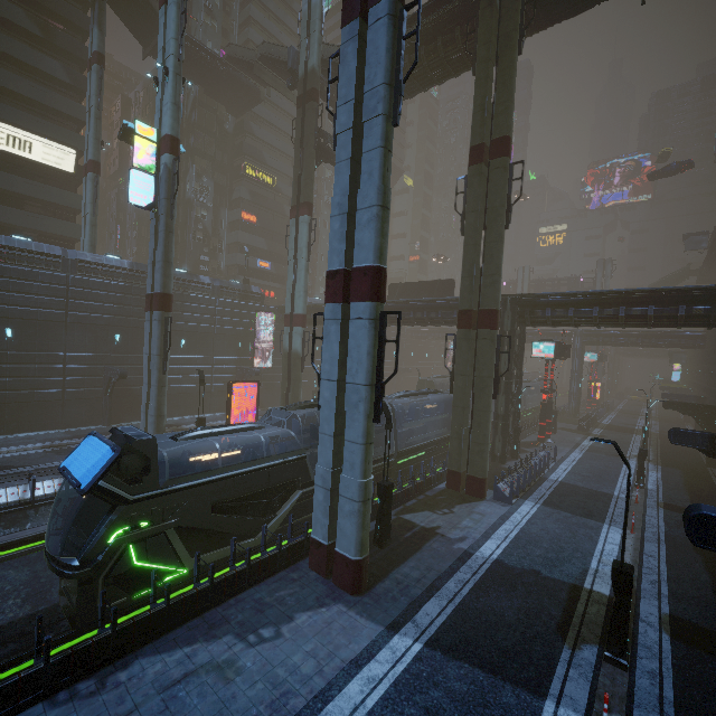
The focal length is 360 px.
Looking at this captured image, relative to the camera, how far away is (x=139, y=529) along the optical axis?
998 centimetres

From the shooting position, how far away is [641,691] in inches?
334

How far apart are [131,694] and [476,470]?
53.1ft

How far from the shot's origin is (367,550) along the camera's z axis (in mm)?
11297

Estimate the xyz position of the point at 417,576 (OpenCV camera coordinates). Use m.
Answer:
(2.06, 7.51, 12.30)

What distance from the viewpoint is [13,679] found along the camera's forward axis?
7078 millimetres

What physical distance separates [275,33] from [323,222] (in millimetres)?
26272

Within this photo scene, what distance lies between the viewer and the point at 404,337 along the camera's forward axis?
211ft

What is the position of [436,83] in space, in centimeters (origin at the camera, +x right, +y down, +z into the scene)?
(590, -2056, 2680)

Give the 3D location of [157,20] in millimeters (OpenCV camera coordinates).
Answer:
(-19878, -33389, 35438)

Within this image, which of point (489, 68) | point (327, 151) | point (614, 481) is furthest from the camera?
point (327, 151)

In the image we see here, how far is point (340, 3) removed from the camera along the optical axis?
227ft

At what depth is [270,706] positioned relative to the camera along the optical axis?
7594 millimetres

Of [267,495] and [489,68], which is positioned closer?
[267,495]

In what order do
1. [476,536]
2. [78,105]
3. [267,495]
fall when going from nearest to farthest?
[267,495] → [476,536] → [78,105]

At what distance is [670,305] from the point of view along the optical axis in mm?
20469

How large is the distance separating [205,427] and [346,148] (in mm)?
10564

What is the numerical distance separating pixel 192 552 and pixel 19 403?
24.1 meters

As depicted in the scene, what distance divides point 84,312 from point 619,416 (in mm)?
66536

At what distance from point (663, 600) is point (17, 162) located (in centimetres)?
5448

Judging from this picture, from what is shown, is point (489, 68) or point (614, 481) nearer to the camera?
point (489, 68)

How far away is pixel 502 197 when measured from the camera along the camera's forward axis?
1872cm

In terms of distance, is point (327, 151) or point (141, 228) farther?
point (141, 228)
